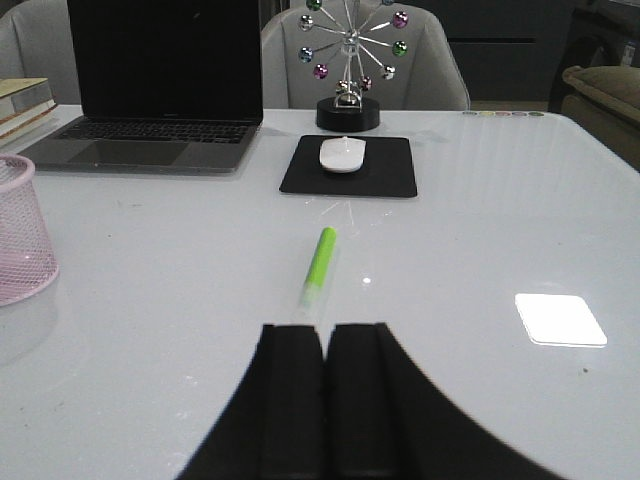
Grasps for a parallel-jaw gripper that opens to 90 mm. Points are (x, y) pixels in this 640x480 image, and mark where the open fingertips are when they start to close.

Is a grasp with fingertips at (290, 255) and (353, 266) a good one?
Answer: Yes

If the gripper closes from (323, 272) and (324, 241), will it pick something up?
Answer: No

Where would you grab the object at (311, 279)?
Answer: [[302, 259], [341, 263]]

